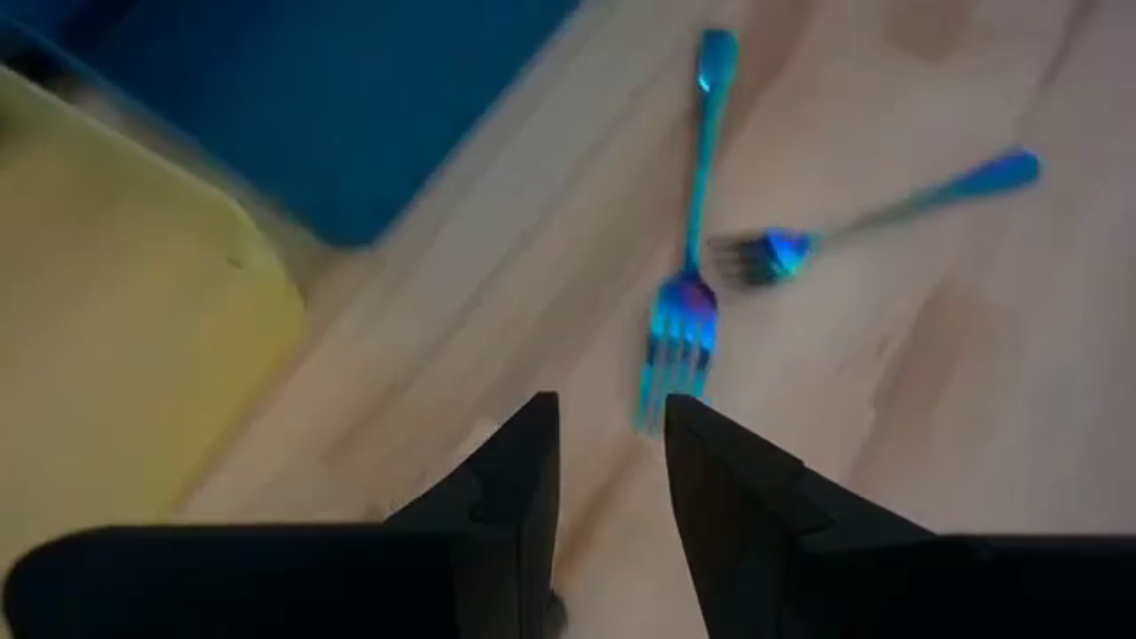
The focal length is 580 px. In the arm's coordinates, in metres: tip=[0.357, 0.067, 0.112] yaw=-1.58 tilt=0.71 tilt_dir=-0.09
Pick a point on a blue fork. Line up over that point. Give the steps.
Blue fork: pixel (684, 313)
Going straight down, the gripper lands at: (578, 484)
Gap right in the image ≈ 0.040 m
Gap up in the image ≈ 0.063 m
Image right, in the arm's axes = (cos(yaw), sin(yaw)) = (cos(-1.58), sin(-1.58)) = (-0.009, -1.000)
Image up, in the arm's axes = (-sin(yaw), cos(yaw)) = (1.000, -0.009)
Move = gap right · image right + gap up · image up = 0.040 · (-0.009, -1.000) + 0.063 · (1.000, -0.009) = (0.063, -0.041) m
Target = tip + move = (0.357, 0.067) + (0.063, -0.041) = (0.420, 0.026) m
Length of the move = √(0.063² + (-0.041)²) = 0.075 m
Lined up already (within 0.02 m)? 0.075 ≥ 0.02, so no
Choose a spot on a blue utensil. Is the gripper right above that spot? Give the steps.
Blue utensil: pixel (764, 258)
Going straight down, the gripper lands at: (578, 484)
Gap right in the image ≈ 0.082 m
Gap up in the image ≈ 0.096 m
Image right, in the arm's axes = (cos(yaw), sin(yaw)) = (cos(-1.58), sin(-1.58)) = (-0.009, -1.000)
Image up, in the arm's axes = (-sin(yaw), cos(yaw)) = (1.000, -0.009)
Move = gap right · image right + gap up · image up = 0.082 · (-0.009, -1.000) + 0.096 · (1.000, -0.009) = (0.095, -0.083) m
Target = tip + move = (0.357, 0.067) + (0.095, -0.083) = (0.452, -0.016) m
Length of the move = √(0.095² + (-0.083)²) = 0.126 m
Lined up (within 0.02 m)? 0.126 ≥ 0.02, so no
